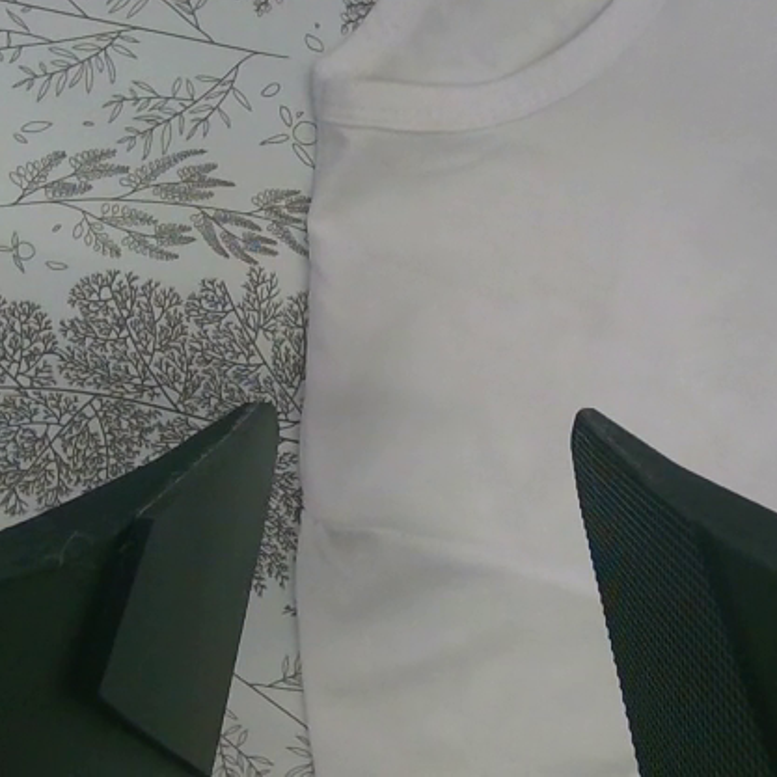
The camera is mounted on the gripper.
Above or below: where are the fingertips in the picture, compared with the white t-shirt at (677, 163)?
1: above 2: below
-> 2
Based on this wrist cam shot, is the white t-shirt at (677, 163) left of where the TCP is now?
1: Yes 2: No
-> 2
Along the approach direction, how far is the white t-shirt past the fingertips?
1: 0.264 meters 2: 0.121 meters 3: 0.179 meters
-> 2
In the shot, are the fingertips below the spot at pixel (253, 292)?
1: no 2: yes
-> 2
